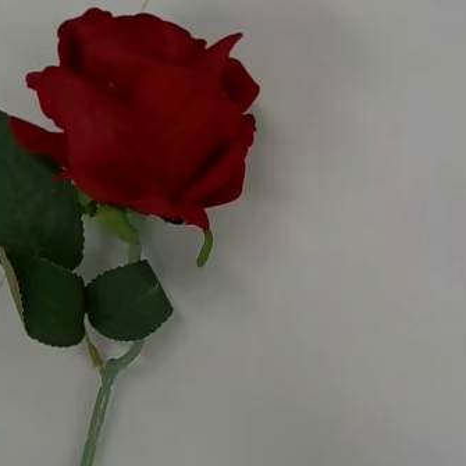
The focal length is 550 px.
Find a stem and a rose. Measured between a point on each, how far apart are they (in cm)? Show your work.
Stem: pixel (110, 370), depth ≈ 24.4 cm
Rose: pixel (148, 114), depth ≈ 16.2 cm
Difference across the image ≈ 9.1 cm
Depth difference = 24.4 - 16.2 = 8.2 cm
Straight-line distance = √(difference across the image² + depth difference²) = √(9.1² + 8.2²) = 12.2 cm
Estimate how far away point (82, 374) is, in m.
0.262
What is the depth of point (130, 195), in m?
0.175
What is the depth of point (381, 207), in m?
0.218
